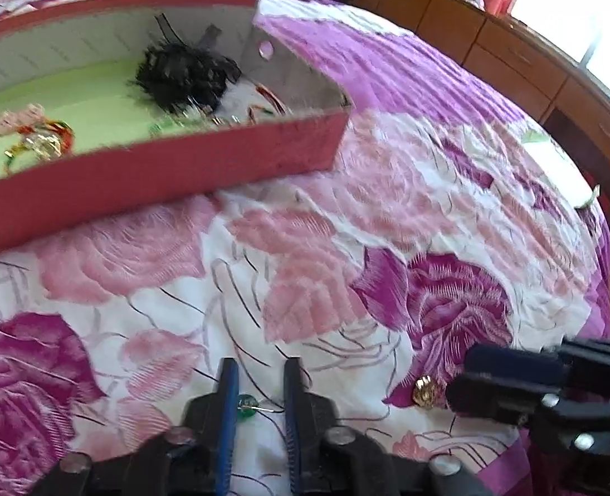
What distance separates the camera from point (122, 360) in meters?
0.11

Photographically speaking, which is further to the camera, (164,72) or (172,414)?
(164,72)

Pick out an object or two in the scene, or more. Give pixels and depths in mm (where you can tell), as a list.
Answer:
- low wooden dresser [514, 53]
- red box [131, 192]: 154 mm
- green bead earring [247, 405]: 120 mm

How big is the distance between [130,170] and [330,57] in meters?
0.36

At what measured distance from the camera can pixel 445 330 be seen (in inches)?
6.85

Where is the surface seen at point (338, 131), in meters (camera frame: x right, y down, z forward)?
(0.023, -0.076, 0.215)

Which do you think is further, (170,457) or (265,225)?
(265,225)

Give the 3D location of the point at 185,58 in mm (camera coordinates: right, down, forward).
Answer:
(-83, -146, 218)

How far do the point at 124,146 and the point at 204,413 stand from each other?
0.374ft

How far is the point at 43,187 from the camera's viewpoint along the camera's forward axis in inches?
4.60

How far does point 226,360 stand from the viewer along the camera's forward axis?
4.33 inches

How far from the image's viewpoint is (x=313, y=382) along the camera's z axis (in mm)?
134

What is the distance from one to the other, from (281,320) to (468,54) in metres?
1.88

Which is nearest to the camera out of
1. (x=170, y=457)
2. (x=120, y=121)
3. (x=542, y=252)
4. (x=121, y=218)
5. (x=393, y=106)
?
(x=170, y=457)

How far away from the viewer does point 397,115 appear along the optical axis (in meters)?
0.35

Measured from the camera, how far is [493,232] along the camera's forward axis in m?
0.24

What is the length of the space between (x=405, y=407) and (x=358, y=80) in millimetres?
350

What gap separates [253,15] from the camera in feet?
0.83
